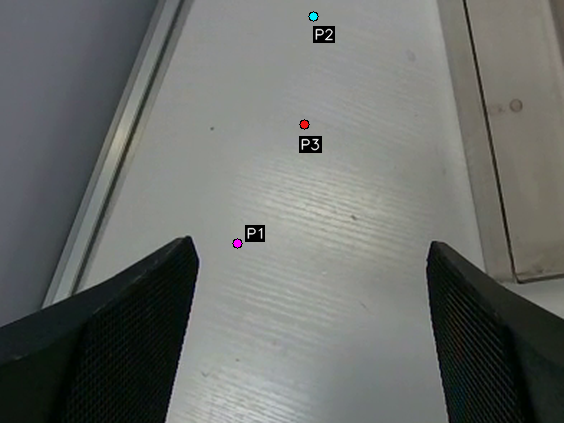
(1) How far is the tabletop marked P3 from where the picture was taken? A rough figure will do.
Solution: Looking through the camera, the tabletop marked P3 is about 15 inches away.
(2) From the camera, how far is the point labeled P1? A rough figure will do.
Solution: The point labeled P1 sits 14 inches from the camera.
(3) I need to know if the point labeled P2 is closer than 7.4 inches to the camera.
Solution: No
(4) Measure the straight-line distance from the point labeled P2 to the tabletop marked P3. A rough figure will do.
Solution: Straight-line distance, the point labeled P2 to the tabletop marked P3: 3 inches.
